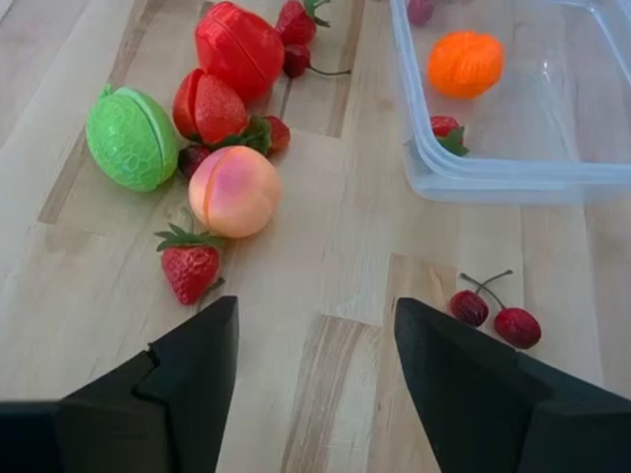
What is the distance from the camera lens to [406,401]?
0.787 ft

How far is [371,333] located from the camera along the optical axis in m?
0.25

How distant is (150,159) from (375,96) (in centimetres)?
17.9

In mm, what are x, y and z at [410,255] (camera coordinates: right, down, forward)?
(60, 12, 278)

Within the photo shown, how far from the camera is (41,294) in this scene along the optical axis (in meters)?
0.23

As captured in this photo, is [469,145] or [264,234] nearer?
[264,234]

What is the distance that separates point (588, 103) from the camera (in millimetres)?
360

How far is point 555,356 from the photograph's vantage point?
0.27m

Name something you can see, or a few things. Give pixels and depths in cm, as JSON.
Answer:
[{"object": "loose strawberry", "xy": [191, 267], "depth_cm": 22.6}]

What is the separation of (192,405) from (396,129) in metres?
0.29

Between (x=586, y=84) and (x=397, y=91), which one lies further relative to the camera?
(x=586, y=84)

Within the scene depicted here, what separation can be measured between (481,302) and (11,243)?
0.926ft

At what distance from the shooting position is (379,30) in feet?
1.19

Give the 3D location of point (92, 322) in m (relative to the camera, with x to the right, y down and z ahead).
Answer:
(-0.126, 0.049, 0.229)

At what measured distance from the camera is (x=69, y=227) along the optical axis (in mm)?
249

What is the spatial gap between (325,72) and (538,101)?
0.17 m

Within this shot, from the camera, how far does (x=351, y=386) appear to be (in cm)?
23.8
